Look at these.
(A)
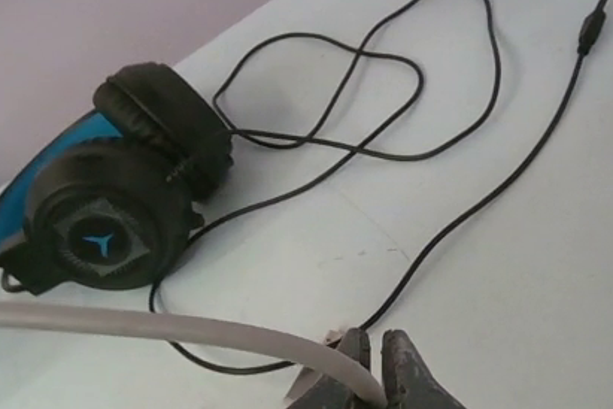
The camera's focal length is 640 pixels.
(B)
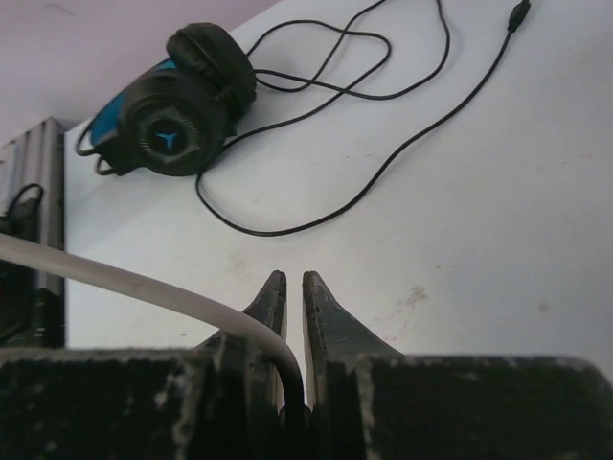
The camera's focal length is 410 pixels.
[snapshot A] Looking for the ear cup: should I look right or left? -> left
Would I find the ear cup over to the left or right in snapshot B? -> left
